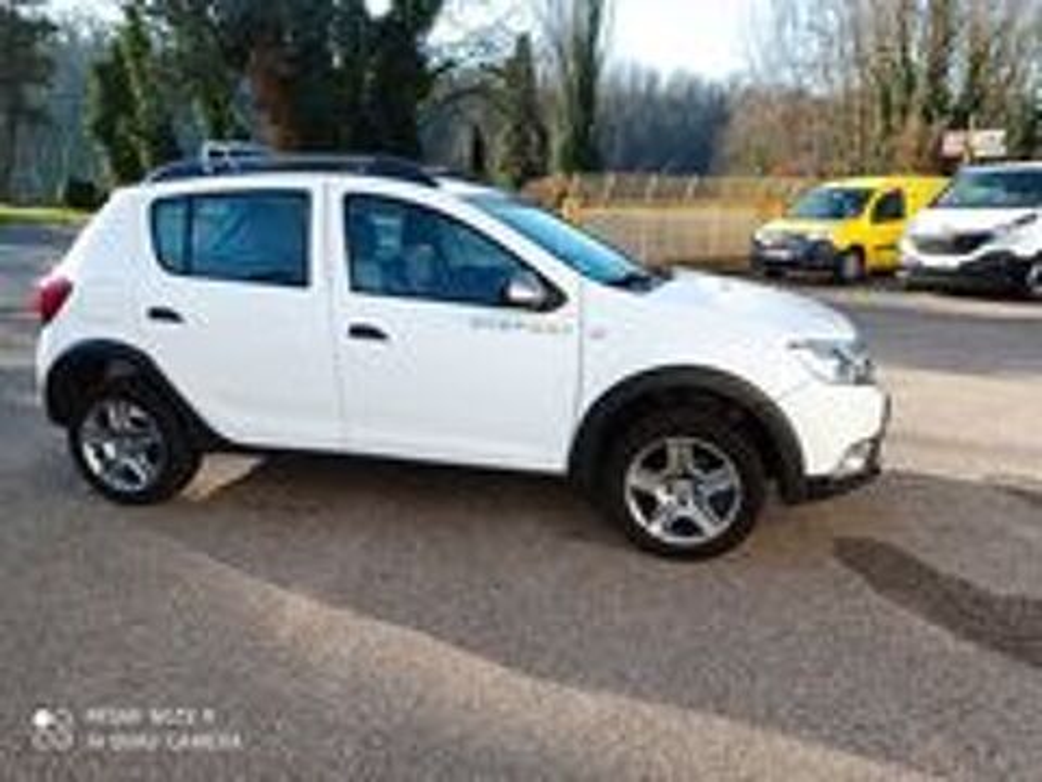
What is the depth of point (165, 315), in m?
3.709
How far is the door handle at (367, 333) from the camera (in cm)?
352.6
